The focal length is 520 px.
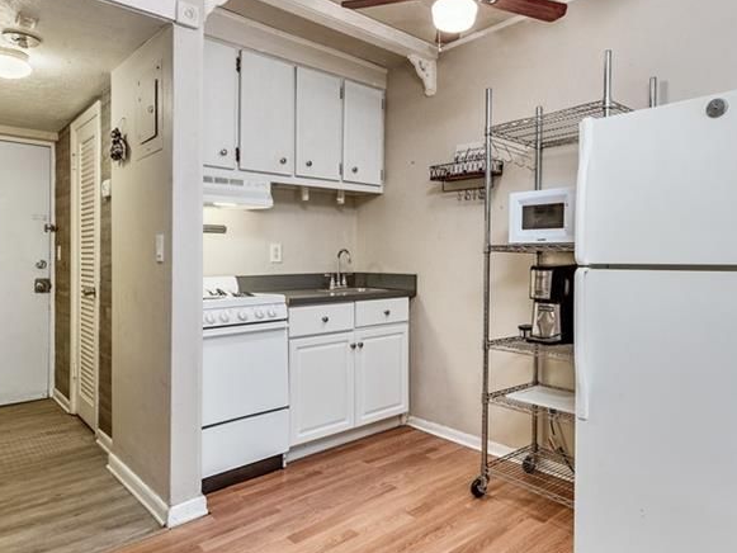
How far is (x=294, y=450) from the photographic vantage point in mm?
2949

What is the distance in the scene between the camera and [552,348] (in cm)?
242

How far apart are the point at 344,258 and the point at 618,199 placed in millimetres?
2315

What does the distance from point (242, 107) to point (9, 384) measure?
297 cm

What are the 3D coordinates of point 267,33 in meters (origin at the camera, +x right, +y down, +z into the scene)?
(-0.57, -1.40, 2.93)

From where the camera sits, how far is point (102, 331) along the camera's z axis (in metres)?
3.14

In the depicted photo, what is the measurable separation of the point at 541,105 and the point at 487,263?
2.97 feet

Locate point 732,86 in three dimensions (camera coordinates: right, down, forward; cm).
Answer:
(152, -79, 207)

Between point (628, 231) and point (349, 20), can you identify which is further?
point (349, 20)

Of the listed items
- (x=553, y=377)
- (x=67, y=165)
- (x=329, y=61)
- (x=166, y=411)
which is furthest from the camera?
(x=67, y=165)

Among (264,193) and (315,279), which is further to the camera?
(315,279)

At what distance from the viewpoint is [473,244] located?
3035 millimetres

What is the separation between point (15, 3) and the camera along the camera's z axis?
2015 mm

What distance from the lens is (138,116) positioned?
2525 mm

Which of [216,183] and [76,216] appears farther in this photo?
[76,216]

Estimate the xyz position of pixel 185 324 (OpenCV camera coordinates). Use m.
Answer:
(-0.78, 0.20, 2.27)

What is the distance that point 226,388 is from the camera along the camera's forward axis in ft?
8.35

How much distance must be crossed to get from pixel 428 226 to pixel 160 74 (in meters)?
1.74

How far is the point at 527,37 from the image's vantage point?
275 cm

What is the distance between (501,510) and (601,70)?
2134 mm

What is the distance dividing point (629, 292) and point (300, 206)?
91.8 inches

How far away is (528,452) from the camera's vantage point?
277cm

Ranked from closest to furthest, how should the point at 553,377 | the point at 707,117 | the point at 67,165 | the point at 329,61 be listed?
the point at 707,117 < the point at 553,377 < the point at 329,61 < the point at 67,165
